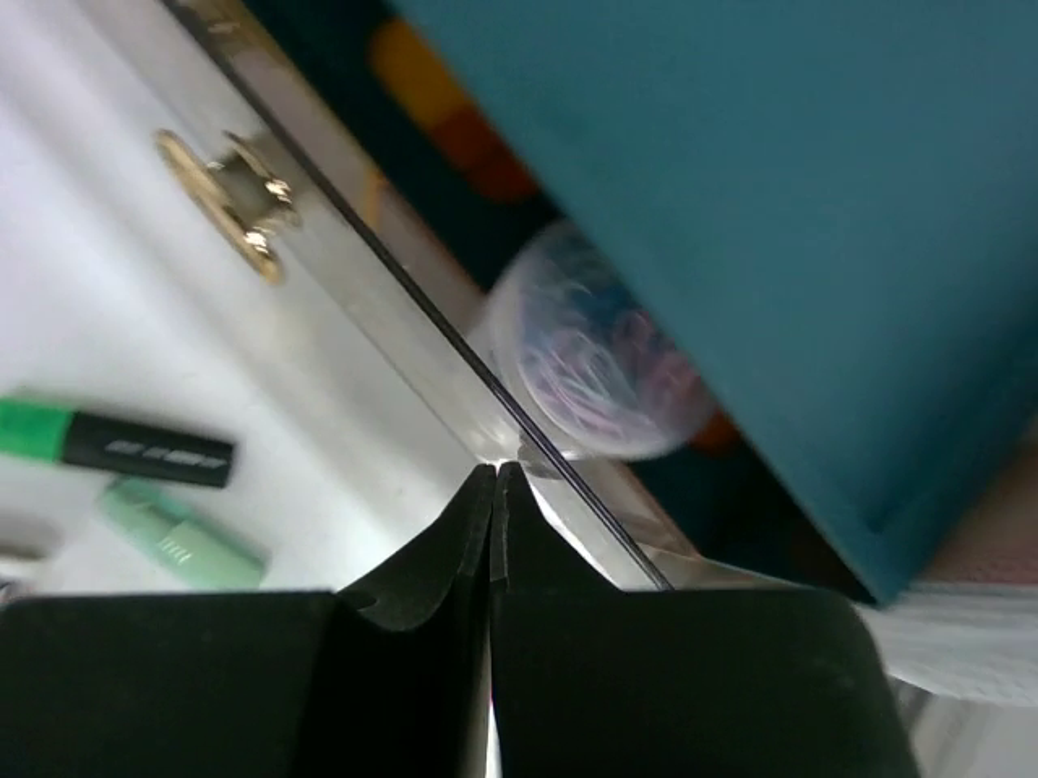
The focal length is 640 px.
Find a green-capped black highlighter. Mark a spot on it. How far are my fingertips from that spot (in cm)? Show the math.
Where the fingertips would meet: pixel (499, 476), depth ≈ 14.9 cm
Green-capped black highlighter: pixel (49, 433), depth ≈ 28.5 cm
Ahead = object depth - fingertip depth = 28.5 - 14.9 = 13.6 cm
Right of the fingertips ≈ -20.8 cm
Down from the fingertips ≈ -0.1 cm
Total distance = √(ahead² + right² + down²) = √(13.6² + (-20.8)² + (-0.1)²) = 24.9 cm
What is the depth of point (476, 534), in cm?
9.9
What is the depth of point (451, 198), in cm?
20.0
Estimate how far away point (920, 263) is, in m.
0.152
